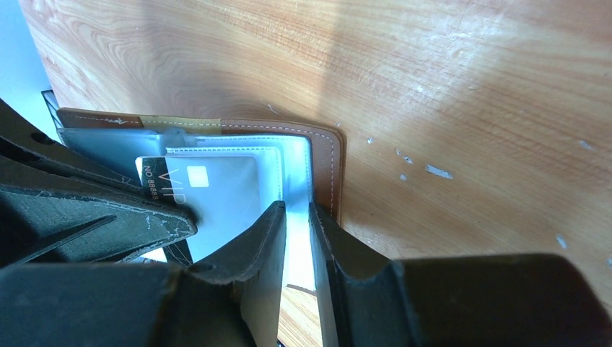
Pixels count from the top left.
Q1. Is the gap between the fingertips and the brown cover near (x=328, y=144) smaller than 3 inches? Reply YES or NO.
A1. YES

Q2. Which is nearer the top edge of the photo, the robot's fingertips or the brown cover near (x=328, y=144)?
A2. the brown cover near (x=328, y=144)

